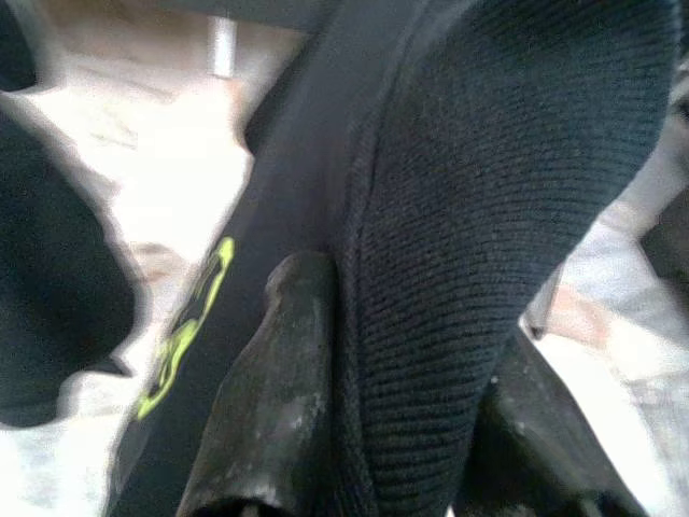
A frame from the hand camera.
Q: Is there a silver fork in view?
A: No, there isn't one.
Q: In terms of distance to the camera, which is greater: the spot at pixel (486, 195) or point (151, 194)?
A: Point (151, 194) is the more distant one.
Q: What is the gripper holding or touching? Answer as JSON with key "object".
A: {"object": "dark ribbed fabric"}
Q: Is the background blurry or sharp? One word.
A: Blurry
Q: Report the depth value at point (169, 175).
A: About 87.8 centimeters from the camera.
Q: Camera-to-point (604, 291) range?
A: Approximately 107.1 centimeters.
